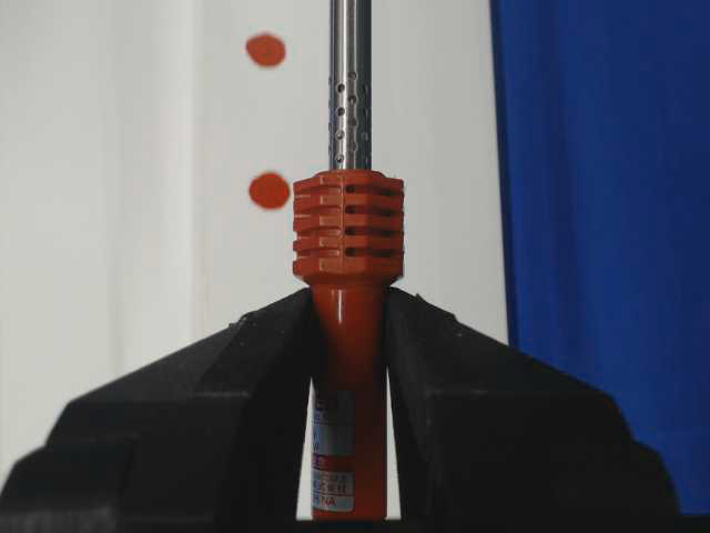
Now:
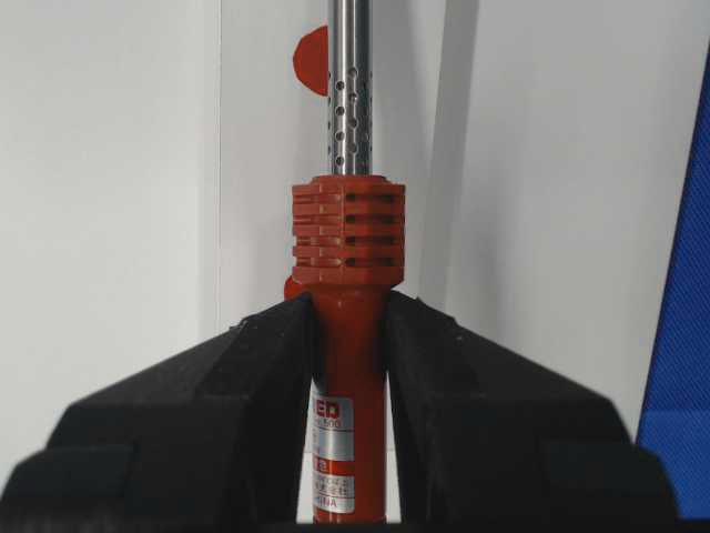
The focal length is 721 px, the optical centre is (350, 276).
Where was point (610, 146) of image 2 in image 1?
[502, 274]
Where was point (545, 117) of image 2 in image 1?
[456, 257]
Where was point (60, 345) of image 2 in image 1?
hidden
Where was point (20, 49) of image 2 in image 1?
[131, 223]
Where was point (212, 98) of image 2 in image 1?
[244, 248]
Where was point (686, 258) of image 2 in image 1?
[570, 350]
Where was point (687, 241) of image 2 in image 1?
[568, 338]
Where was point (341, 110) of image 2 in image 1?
moved
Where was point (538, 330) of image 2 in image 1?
hidden
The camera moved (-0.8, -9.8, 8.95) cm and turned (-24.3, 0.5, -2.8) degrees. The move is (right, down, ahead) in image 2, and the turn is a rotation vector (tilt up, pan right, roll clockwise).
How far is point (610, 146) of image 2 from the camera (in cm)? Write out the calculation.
Same point in image 1: (502, 274)
Lens distortion: small
Without the rotation = (502, 274) rotated by (24.3, -0.5, 2.8) degrees = (518, -43)
Parallax in y = -43 - 146 = -189 px
Pixels from centre = -43 - 276 = -319 px
Depth = (focal length · move down - pixels from centre · move ahead) / parallax = (721 · (-9.8) - (-319) · 8.95) / (-189) = (-7065.8 - (-2855.05)) / (-189) = -4210.75 / (-189) = 22.3 cm
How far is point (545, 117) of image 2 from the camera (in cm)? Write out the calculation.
Same point in image 1: (456, 257)
Lens distortion: small
Without the rotation = (456, 257) rotated by (24.3, -0.5, 2.8) degrees = (470, -66)
Parallax in y = -66 - 117 = -183 px
Pixels from centre = -66 - 276 = -342 px
Depth = (focal length · move down - pixels from centre · move ahead) / parallax = (721 · (-9.8) - (-342) · 8.95) / (-183) = (-7065.8 - (-3060.9)) / (-183) = -4004.9 / (-183) = 21.9 cm
